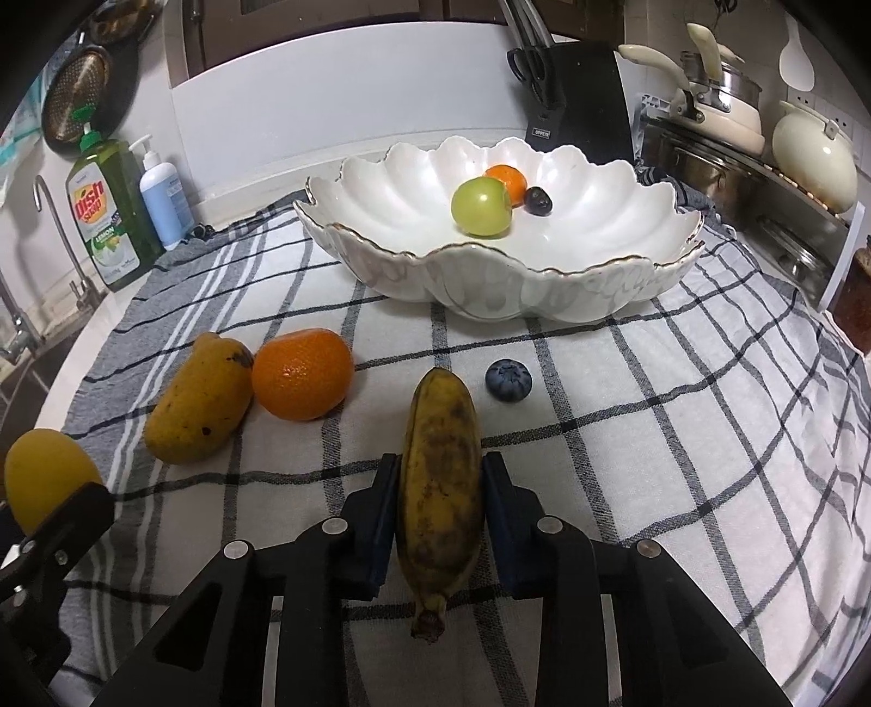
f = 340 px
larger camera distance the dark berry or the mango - the dark berry
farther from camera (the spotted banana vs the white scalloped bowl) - the white scalloped bowl
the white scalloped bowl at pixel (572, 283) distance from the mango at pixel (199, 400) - 167 mm
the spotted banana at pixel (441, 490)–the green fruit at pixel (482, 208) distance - 203 mm
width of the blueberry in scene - 22 mm
